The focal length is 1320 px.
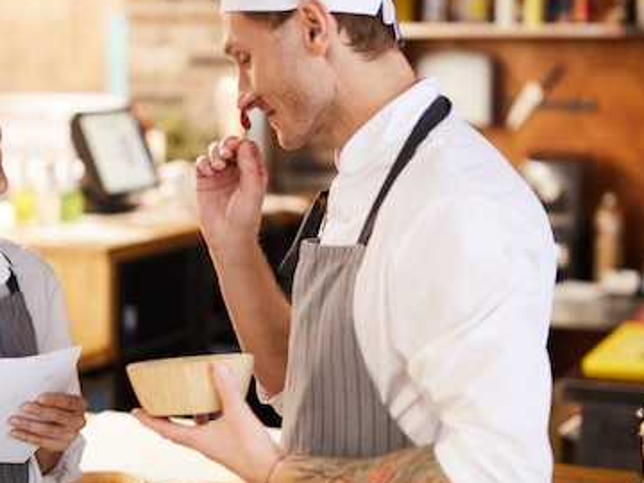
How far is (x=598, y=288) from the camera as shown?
567cm

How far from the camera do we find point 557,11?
5924 mm

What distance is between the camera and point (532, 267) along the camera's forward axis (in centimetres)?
152

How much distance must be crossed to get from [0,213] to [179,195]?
0.81m

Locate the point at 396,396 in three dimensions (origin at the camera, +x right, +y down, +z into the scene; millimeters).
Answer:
(92, 192, 1638)

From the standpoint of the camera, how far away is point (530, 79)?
618 cm

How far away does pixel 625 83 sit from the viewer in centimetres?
604

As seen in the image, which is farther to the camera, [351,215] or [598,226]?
[598,226]

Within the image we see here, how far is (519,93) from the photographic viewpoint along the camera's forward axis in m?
6.21

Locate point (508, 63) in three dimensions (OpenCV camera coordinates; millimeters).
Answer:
(875, -833, 6207)

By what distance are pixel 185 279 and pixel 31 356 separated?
336cm

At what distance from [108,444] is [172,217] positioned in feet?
8.77

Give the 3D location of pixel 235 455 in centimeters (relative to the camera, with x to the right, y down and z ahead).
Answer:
(-11, 26, 160)

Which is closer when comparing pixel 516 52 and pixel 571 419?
pixel 571 419

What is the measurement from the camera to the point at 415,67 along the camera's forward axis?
6395 millimetres

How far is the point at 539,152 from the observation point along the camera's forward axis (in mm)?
6195

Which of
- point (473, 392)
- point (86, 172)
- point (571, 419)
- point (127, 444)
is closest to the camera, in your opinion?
point (473, 392)

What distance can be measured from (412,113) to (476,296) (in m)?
0.32

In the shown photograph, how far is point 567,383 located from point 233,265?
211 centimetres

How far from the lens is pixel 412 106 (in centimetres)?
170

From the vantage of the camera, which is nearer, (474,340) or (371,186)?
(474,340)

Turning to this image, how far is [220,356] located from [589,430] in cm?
245

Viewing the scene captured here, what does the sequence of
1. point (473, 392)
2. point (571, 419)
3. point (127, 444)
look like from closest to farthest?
point (473, 392)
point (127, 444)
point (571, 419)
